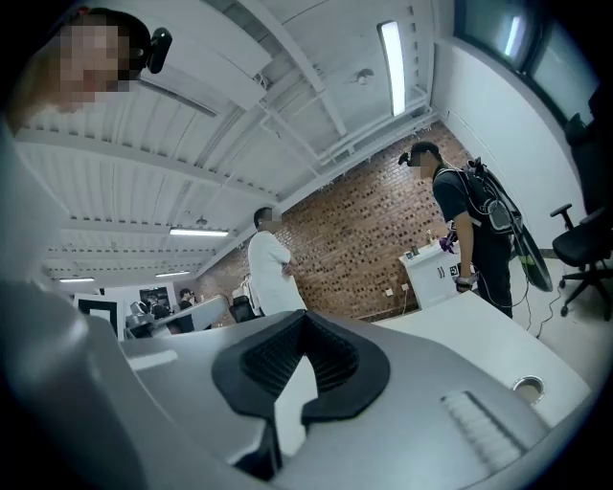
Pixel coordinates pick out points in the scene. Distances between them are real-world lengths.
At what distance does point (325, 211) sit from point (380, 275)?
1331 mm

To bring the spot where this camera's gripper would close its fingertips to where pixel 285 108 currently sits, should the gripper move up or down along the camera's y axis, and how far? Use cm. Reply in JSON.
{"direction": "up", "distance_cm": 157.2}

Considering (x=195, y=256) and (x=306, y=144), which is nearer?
(x=306, y=144)

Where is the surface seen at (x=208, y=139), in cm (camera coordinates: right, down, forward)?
(-115.5, -116.8, 126.0)

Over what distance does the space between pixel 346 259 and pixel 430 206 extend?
4.809ft

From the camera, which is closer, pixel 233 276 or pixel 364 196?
pixel 364 196

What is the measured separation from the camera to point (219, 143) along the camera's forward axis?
1.370 meters

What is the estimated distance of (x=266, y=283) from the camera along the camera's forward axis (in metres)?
1.005

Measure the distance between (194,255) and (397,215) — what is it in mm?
5143

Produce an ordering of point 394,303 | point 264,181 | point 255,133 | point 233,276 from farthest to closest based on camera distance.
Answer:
point 233,276, point 264,181, point 394,303, point 255,133

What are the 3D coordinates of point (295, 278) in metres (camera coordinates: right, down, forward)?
(-0.252, 0.716, 2.654)

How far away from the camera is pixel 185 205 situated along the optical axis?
2.008 meters

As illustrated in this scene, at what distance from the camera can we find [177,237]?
107.52 inches

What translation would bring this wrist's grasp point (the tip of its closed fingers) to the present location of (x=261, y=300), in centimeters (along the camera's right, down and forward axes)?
(-34.6, 39.3, 91.0)

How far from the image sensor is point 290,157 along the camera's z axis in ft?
6.821

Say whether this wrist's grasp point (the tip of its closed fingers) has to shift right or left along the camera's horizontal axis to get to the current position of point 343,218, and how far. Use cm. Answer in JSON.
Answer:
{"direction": "right", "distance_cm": 55.3}

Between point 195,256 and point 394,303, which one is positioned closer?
point 394,303

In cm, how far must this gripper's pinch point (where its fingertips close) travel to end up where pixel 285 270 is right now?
99.9

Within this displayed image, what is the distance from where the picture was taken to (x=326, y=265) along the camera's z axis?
93.36 inches

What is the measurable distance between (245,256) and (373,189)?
10.066 feet

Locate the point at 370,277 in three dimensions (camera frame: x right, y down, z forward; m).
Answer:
(0.914, 0.542, 2.033)

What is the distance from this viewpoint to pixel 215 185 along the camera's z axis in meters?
1.762

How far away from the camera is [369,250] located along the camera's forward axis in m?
2.049

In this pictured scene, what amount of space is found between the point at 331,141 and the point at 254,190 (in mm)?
1539

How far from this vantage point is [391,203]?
6.234 ft

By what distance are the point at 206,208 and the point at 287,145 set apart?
1778mm

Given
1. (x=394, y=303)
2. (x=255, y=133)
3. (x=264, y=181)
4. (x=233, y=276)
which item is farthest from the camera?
(x=233, y=276)
